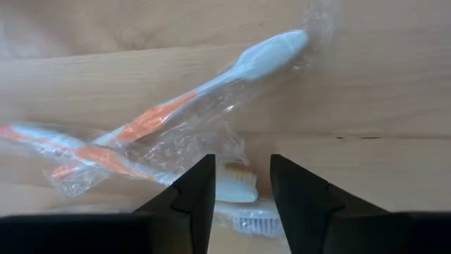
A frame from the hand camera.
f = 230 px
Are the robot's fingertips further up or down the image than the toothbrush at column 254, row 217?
Up.
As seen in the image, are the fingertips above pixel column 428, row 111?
No.
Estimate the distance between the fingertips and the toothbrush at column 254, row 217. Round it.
Approximately 0.04 meters.
